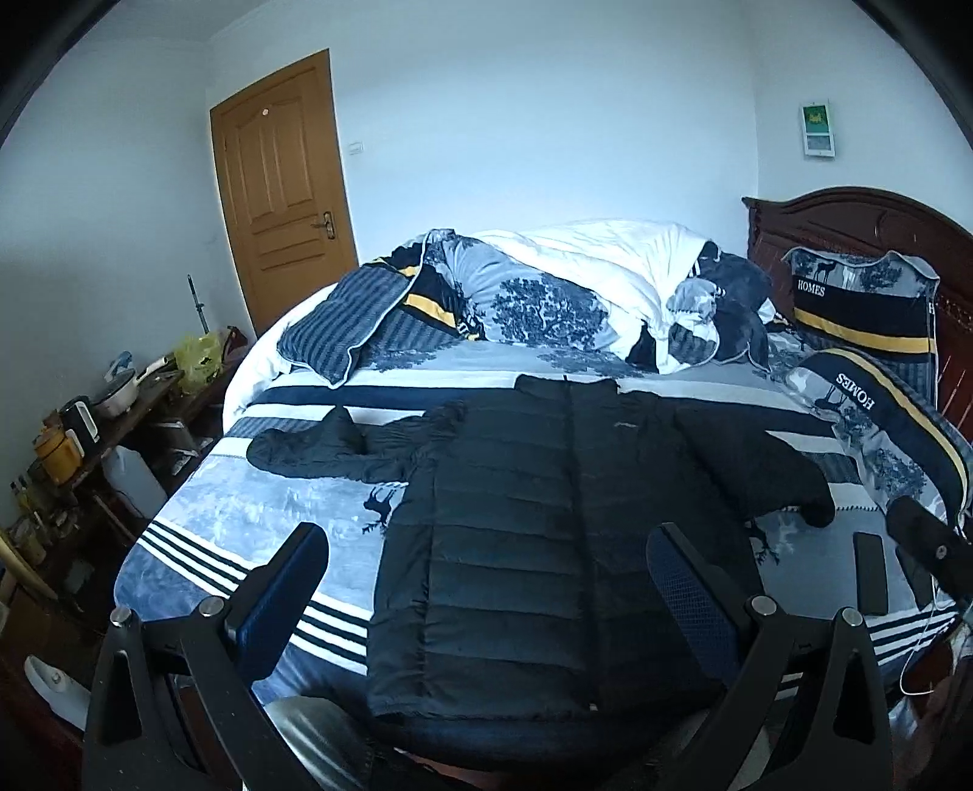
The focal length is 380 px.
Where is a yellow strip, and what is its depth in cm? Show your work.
Position in the image: (420, 303)
Edges: (407, 296), (455, 320)
Apparent size = sqrt((455 - 407)**2 + (320 - 296)**2) = 54 px
Actual size ~ 16.4 cm
Distance = focal length * actual size / apparent size = 380 * 16.4 / 54 = 115.4 cm
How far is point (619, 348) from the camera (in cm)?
93.6
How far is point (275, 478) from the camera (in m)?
0.674
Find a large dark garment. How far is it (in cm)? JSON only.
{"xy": [518, 602], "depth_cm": 39.7}
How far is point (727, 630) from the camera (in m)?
0.061
